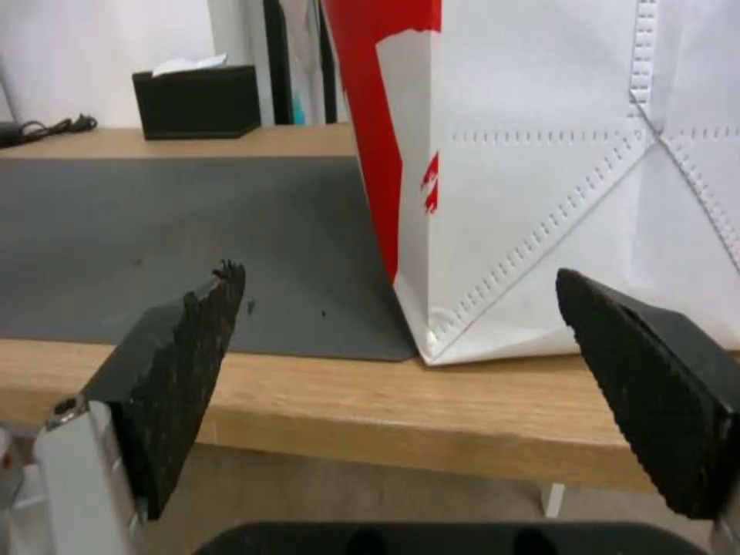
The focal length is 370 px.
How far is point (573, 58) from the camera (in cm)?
20.1
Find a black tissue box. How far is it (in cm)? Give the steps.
Location: (204, 102)
Opposite edges: (139, 108), (258, 100)
Span in pixels = sqrt((258 - 139)**2 + (108 - 100)**2) = 119 px
Real span ~ 22.7 cm
Distance from the camera = focal length * real span / span in pixels = 370 * 22.7 / 119 = 70.6 cm
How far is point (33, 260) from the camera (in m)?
0.36
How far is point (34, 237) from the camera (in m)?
0.40
